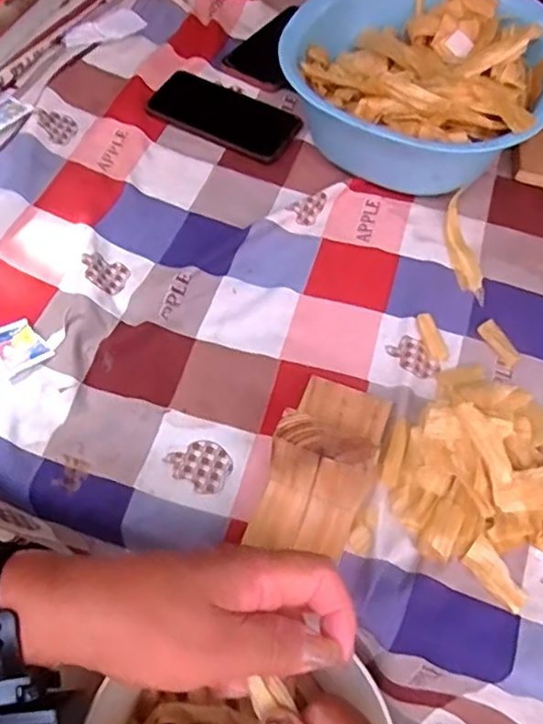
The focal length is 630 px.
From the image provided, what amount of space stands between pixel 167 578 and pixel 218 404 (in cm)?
25.4

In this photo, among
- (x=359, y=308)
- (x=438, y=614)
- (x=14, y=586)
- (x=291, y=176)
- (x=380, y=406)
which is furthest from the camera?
(x=291, y=176)

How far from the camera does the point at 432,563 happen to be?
458mm

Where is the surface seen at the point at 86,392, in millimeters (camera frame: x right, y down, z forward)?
(-153, 25, 518)

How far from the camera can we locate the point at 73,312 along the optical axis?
55.1 cm

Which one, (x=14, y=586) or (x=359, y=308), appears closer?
(x=14, y=586)

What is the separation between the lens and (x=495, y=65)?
0.610 meters

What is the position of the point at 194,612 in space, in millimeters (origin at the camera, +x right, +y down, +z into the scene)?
(-34, 109, 276)

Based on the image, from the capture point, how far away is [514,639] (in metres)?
0.438

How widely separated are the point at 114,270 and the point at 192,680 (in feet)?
1.313

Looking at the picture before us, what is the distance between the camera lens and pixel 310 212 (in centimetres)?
62.7

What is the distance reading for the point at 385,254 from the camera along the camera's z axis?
61.7 cm

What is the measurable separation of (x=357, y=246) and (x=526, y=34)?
0.828ft

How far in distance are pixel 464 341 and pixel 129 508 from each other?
0.317m

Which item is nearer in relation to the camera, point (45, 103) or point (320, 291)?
point (320, 291)

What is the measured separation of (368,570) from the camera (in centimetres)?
45.3

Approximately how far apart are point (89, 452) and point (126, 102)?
1.394 ft

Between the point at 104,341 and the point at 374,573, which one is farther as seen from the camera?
the point at 104,341

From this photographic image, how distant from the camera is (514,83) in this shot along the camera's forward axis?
2.015 ft

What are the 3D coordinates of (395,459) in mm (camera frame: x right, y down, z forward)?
(95, 75, 491)

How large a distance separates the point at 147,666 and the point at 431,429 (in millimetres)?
296

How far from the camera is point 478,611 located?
0.446 m

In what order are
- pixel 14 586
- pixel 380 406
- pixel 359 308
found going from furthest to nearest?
pixel 359 308 → pixel 380 406 → pixel 14 586
